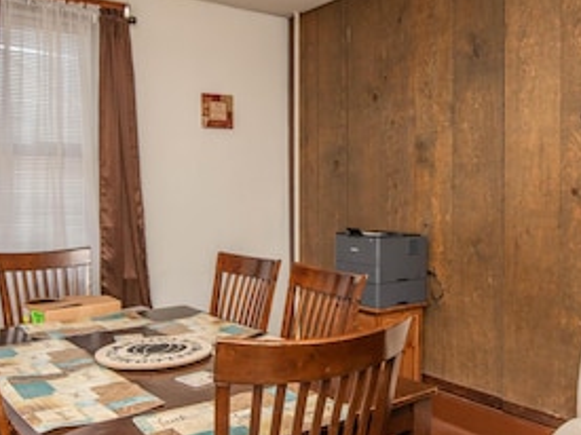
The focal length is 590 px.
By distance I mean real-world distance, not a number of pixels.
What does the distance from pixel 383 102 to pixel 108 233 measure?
1.86 metres

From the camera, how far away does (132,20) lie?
369 cm

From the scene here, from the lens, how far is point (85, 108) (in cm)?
359

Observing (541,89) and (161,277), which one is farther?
(161,277)

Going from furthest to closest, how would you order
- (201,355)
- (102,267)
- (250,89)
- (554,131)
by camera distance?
(250,89) > (102,267) > (554,131) > (201,355)

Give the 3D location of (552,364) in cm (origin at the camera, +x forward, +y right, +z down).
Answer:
(273, 126, 70)

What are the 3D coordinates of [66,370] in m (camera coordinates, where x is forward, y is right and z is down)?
(1.77, -0.64, 0.44)

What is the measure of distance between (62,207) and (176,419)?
243 centimetres

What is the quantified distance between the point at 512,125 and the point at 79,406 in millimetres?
2352

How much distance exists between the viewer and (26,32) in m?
3.40

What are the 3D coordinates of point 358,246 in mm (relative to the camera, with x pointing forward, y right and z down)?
(3295, 393, 157)

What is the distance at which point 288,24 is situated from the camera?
14.6 feet

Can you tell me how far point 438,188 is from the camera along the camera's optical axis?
10.9ft

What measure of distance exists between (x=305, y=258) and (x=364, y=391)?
324 cm

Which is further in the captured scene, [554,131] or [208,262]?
[208,262]

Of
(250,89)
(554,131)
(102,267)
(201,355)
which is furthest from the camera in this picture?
(250,89)

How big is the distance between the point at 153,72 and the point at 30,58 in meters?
0.74

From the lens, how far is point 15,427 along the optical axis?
4.54 feet

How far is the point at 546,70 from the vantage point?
2740 mm

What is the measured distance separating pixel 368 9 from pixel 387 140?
88 cm

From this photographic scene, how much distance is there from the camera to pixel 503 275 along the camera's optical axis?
2.96m

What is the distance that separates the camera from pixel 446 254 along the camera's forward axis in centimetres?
327

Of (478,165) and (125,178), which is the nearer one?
(478,165)
